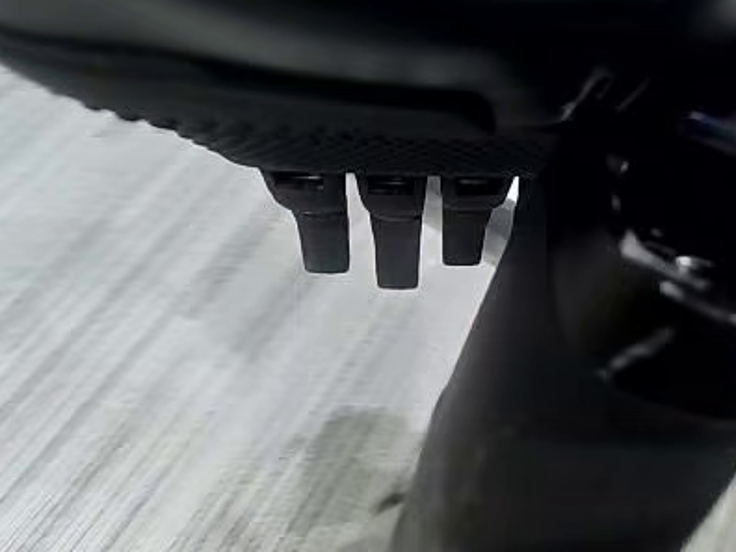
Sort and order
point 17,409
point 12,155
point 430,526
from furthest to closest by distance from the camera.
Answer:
1. point 12,155
2. point 17,409
3. point 430,526

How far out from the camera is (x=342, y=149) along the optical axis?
8.0cm

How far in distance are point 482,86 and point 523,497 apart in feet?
0.186

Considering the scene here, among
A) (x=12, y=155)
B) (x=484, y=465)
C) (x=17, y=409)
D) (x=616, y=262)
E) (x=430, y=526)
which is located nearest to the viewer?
(x=616, y=262)

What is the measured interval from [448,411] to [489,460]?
1.3 centimetres

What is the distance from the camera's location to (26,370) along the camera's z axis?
0.549 metres

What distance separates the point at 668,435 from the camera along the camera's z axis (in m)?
0.061

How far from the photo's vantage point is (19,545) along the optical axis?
0.518 metres

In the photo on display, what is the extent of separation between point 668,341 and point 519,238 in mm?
22

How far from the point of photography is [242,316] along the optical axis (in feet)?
1.921

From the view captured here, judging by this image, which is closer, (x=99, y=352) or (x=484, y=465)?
(x=484, y=465)

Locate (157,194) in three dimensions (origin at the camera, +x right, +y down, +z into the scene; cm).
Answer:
(-21.2, -8.4, 62.0)

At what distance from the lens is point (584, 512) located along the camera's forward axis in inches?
2.93

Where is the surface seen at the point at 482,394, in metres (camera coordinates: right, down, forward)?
(0.017, 0.017, 0.080)

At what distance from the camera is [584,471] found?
0.231 ft

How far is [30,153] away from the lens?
2.029ft

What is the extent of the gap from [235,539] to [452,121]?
21.15 inches

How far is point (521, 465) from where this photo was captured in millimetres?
77

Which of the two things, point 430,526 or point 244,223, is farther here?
point 244,223

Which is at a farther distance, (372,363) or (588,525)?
(372,363)

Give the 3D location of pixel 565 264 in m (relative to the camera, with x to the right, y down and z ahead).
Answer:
(0.023, -0.001, 0.063)
